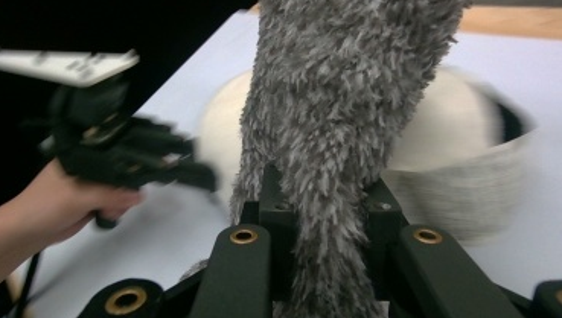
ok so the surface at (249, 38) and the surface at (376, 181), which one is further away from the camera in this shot surface at (249, 38)
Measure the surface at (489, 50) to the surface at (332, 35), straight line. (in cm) 30.3
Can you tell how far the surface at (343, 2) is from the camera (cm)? 7.9
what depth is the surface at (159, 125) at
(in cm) 31.2
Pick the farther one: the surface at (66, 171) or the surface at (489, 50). surface at (489, 50)
